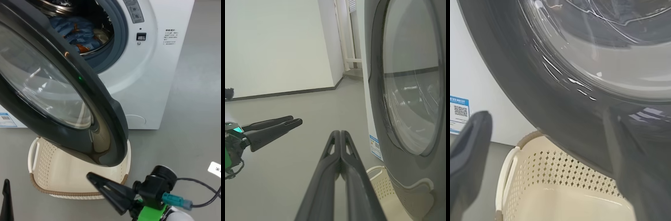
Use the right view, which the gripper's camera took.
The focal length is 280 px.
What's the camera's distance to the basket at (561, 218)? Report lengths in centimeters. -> 55.2 centimeters
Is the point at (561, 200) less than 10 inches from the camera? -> no
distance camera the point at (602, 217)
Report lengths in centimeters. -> 56.5 centimeters
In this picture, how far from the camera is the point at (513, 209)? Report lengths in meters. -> 0.499 meters
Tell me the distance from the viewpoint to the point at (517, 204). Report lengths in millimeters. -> 531 millimeters
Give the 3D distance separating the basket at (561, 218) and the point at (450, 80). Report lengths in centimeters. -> 32.1 centimeters
